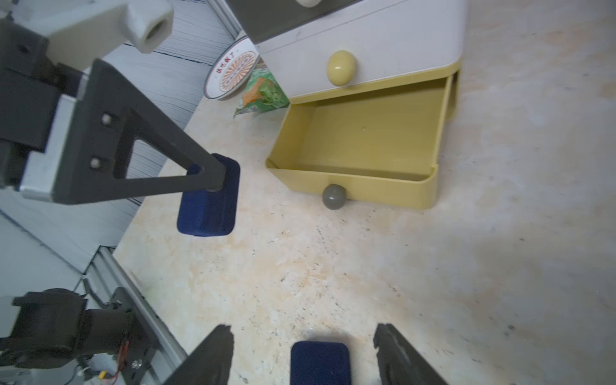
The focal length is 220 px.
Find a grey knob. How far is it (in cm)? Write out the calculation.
Pixel: (334, 193)
Edges: (334, 184), (334, 209)
Apparent span = 209 − 184 = 25 px
Real span ≈ 2.7 cm
Distance from the camera = focal length × real span ÷ apparent span = 220 × 2.7 ÷ 25 = 23.8 cm
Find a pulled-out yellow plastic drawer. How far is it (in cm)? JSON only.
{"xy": [362, 142], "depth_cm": 29.4}
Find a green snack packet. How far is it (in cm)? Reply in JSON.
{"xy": [264, 97], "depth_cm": 39.6}
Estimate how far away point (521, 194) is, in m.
0.195
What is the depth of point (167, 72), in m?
0.612
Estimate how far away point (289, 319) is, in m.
0.255
